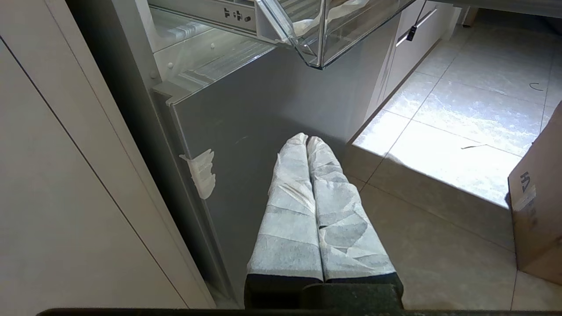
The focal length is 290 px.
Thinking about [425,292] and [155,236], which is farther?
[425,292]

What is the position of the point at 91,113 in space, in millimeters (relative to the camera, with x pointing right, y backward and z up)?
(-219, -327, 56)

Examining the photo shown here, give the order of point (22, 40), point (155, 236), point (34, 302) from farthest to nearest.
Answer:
point (155, 236), point (34, 302), point (22, 40)

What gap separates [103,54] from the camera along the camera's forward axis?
0.347 metres

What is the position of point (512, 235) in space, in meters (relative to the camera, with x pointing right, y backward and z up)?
(0.907, -1.110, -0.286)

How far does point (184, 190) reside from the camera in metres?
0.494

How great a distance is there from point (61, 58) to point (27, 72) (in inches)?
1.26

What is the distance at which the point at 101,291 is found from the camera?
42.9 cm

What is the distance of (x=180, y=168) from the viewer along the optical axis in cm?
44.8

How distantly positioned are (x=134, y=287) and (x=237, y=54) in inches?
16.96

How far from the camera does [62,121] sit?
0.303 m

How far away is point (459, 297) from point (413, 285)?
0.477 feet

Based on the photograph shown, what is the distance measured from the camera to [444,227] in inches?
45.46

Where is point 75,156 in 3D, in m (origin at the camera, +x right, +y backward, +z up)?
(-0.238, -0.328, 0.007)

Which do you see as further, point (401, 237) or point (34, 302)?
point (401, 237)

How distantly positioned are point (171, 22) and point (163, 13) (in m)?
0.015

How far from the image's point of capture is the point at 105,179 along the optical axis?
1.218ft

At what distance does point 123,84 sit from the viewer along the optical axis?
0.371 m

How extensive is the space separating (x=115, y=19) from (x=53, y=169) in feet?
0.583

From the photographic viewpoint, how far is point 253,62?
45.7 cm

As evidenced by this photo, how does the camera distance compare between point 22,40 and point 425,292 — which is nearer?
point 22,40

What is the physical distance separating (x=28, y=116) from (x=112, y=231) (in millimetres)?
195

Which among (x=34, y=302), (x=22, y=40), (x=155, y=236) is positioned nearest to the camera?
(x=22, y=40)
